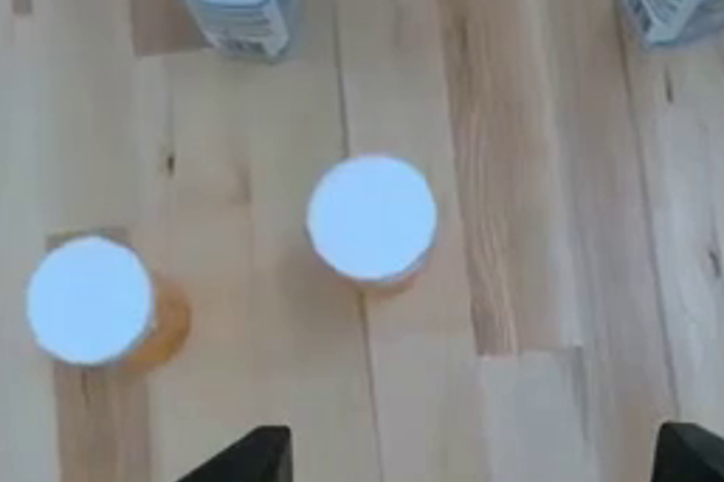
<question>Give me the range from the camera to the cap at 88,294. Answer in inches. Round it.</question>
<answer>Close to 13 in.</answer>
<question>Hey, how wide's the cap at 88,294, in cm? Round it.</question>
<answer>5 cm or so.</answer>
